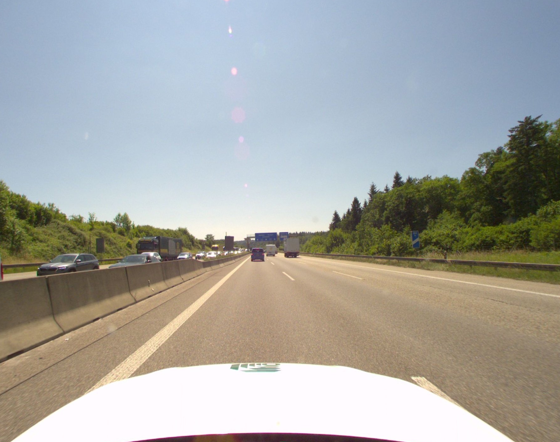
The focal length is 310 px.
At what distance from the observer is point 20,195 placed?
3777 centimetres

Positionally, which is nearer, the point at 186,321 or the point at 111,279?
the point at 186,321

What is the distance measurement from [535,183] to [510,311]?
68780 mm

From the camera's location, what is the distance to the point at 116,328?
225 inches

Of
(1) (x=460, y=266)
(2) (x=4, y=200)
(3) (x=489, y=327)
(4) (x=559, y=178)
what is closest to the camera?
(3) (x=489, y=327)

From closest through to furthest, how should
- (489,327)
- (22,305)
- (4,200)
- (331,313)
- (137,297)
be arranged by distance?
(22,305) → (489,327) → (331,313) → (137,297) → (4,200)

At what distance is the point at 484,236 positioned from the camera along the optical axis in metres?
35.2

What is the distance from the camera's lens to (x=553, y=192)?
2460 inches

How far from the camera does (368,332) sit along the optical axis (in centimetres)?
569

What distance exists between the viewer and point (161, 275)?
473 inches

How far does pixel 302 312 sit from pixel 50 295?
17.7 feet

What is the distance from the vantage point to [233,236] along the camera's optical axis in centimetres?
4254

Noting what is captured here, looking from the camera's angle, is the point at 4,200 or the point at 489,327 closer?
the point at 489,327

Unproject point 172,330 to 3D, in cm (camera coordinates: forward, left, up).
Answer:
(561, 211, -210)

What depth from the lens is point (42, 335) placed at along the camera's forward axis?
476 cm

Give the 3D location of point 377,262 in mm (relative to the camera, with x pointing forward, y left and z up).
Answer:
(33078, -9974, -4382)

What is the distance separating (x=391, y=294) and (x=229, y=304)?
5475mm

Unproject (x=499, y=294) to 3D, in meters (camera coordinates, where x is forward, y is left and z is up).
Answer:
(10.58, -7.06, -2.41)

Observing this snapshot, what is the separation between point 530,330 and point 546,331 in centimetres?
22

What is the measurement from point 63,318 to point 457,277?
17.6 metres

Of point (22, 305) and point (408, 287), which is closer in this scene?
point (22, 305)

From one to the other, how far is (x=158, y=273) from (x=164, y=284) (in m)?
0.68

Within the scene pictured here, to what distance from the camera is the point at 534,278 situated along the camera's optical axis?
1473 centimetres
